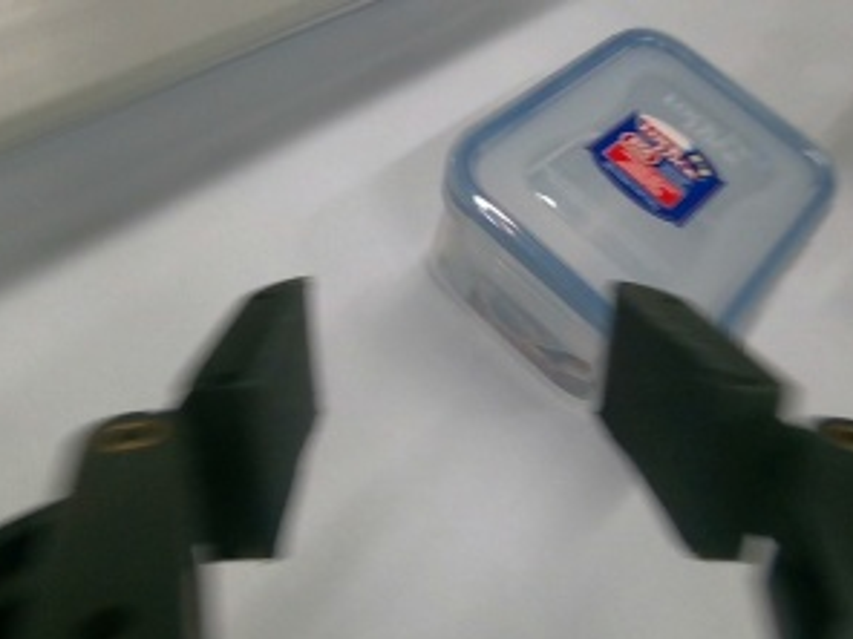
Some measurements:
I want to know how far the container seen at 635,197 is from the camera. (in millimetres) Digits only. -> 180
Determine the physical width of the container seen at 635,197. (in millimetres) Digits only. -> 89
